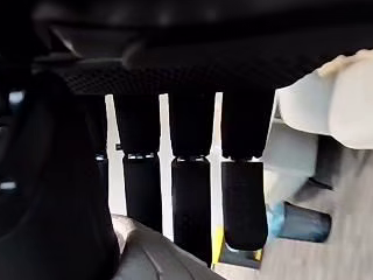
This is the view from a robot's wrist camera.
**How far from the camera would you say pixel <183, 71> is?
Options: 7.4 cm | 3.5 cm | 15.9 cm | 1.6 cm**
7.4 cm

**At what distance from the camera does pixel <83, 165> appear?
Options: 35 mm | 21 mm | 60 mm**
60 mm

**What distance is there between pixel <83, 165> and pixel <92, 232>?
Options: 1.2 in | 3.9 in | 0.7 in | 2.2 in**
0.7 in

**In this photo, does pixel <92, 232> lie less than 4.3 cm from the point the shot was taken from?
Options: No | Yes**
No

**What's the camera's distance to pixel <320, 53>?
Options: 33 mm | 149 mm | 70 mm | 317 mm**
70 mm

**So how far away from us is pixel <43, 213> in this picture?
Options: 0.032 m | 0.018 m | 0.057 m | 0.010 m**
0.057 m

